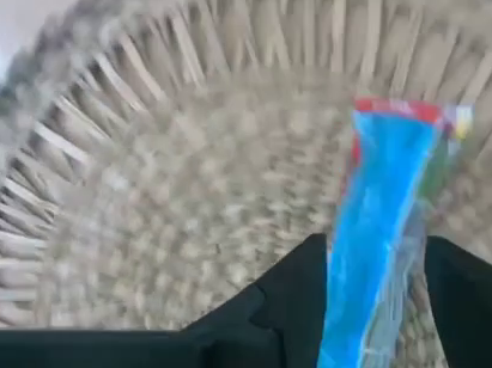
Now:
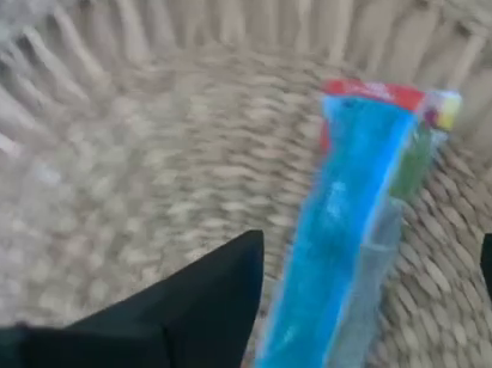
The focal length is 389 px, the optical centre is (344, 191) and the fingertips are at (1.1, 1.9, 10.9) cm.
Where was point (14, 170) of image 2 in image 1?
[89, 178]
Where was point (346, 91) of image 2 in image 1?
[376, 106]
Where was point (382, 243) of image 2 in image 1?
[409, 237]
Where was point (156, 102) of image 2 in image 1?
[209, 118]
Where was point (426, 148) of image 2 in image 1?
[445, 157]
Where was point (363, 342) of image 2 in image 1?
[395, 322]
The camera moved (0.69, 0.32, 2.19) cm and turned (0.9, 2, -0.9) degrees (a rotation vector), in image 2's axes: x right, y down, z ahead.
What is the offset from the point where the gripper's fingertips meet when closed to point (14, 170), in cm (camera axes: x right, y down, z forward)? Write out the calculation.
Match in image 1: (89, 178)
Lens distortion: small
Without the rotation = (89, 178) rotated by (-0.9, -2, 0.9) degrees = (69, 180)
Parallax in x = 69 − 14 = 55 px
Pixels from centre = 69 − 344 = -275 px
Depth = (focal length × move right − pixels from centre × move ahead) ÷ parallax = (389 × 0.69 − (-275) × 2.19) ÷ 55 = (268.41 − (-602.25)) ÷ 55 = 870.66 ÷ 55 = 15.8 cm
Right of the camera ≈ -13.6 cm
Down from the camera ≈ -0.9 cm
Offset = (right, down, depth) − fingertips = (-13.6, -0.9, 15.8) − (1.1, 1.9, 10.9) = (-14.7, -2.8, 4.9) cm
Between the fingers? no
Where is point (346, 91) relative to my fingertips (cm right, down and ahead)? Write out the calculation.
Match in image 1: (376, 106)
Lens distortion: small
Without the rotation = (376, 106) rotated by (-0.9, -2, 0.9) degrees = (364, 113)
Parallax in y = 113 − 91 = 22 px
Pixels from centre = 113 − 191 = -78 px
Depth = (focal length × move down − pixels from centre × move ahead) ÷ parallax = (389 × 0.32 − (-78) × 2.19) ÷ 22 = (124.48 − (-170.82)) ÷ 22 = 295.3 ÷ 22 = 13.4 cm
Right of the camera = (x − centre x) × depth ÷ focal length = (346 − 344) × 13.4 ÷ 389 = 0.1 cm
Down from the camera = (y − centre y) × depth ÷ focal length = (91 − 191) × 13.4 ÷ 389 = -3.4 cm
Offset = (right, down, depth) − fingertips = (0.1, -3.4, 13.4) − (1.1, 1.9, 10.9) = (-1.0, -5.3, 2.5) cm
Between the fingers? no
